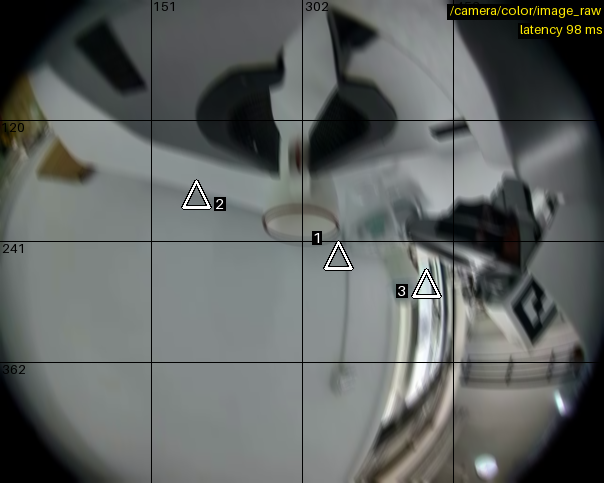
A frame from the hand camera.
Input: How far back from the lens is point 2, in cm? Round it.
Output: 35 cm or so.
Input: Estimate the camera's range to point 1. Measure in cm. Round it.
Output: Somewhere near 53 cm.
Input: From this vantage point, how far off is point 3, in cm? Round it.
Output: About 155 cm.
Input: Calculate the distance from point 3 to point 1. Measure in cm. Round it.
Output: About 197 cm, straight-line.
